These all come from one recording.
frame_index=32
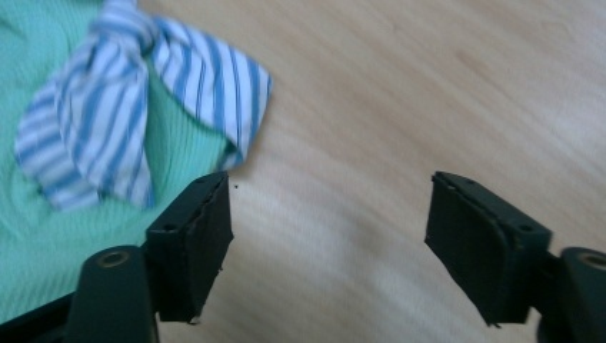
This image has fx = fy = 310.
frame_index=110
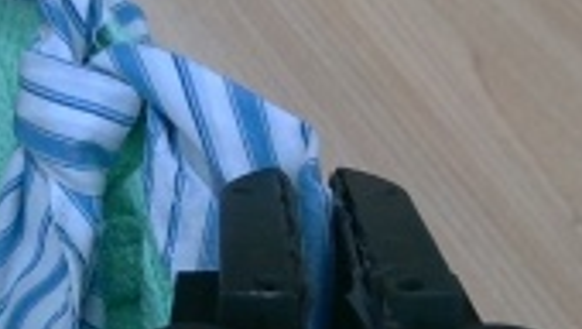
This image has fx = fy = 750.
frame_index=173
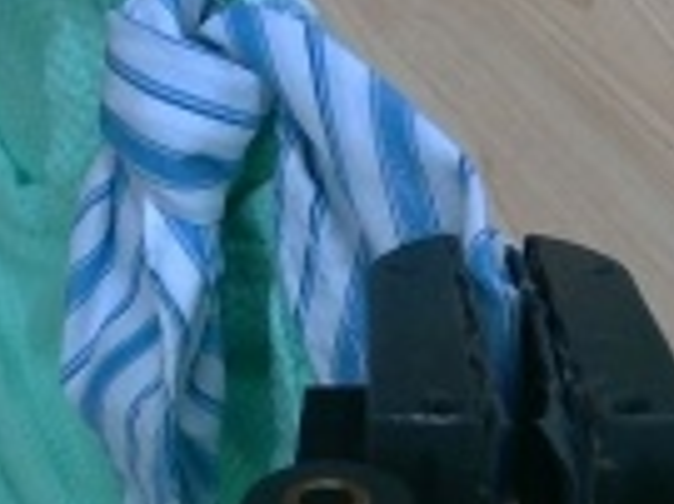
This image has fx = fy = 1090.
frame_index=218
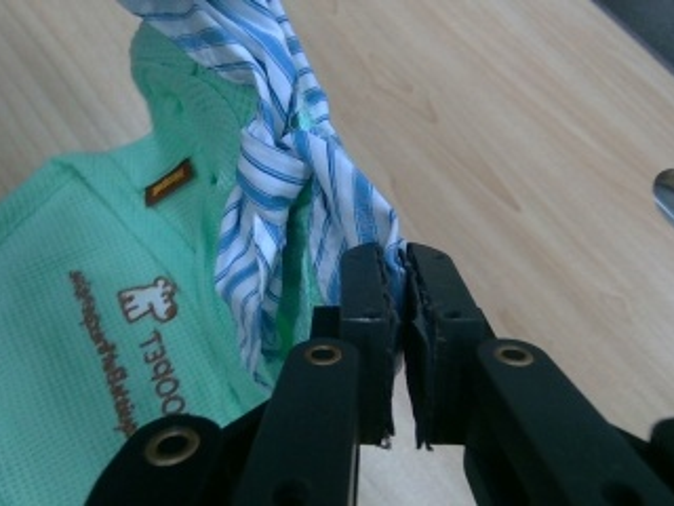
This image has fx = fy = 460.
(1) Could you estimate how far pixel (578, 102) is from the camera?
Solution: 294 millimeters.
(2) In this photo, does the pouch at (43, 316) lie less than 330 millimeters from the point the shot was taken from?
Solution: Yes.
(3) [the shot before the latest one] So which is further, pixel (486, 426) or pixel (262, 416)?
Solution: Pixel (262, 416).
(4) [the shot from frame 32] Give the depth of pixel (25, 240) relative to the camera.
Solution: 115 millimeters.
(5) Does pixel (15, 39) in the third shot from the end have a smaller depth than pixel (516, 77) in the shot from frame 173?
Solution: Yes.
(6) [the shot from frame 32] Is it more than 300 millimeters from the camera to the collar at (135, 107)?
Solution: No.
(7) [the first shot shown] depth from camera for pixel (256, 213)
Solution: 130 millimeters.
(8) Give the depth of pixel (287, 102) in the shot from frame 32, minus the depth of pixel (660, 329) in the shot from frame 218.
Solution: -90 millimeters.
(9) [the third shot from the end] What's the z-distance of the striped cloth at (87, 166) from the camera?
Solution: 98 millimeters.
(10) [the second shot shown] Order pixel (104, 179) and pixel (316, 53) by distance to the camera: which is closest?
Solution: Pixel (104, 179).
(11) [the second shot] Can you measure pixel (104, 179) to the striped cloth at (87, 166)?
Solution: 4 millimeters.
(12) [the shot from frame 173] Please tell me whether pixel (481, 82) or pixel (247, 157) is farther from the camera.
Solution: Pixel (481, 82).
